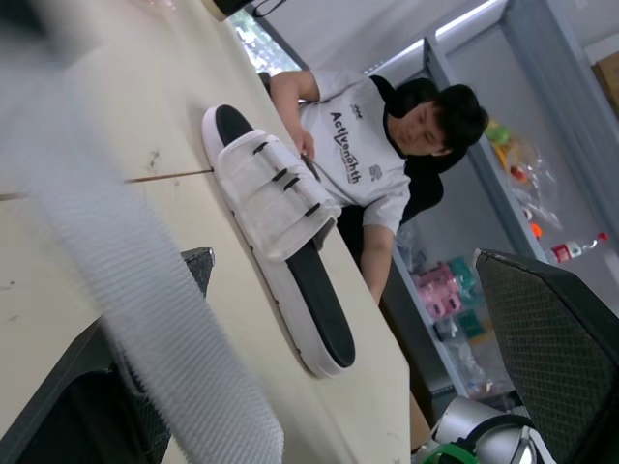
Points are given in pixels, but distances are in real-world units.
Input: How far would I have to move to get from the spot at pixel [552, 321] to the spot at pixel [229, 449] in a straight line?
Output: 6.1 cm
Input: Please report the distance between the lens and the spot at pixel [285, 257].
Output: The spot at pixel [285, 257] sits about 31.1 cm away.
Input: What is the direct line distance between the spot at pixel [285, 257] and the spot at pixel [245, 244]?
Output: 3.6 cm
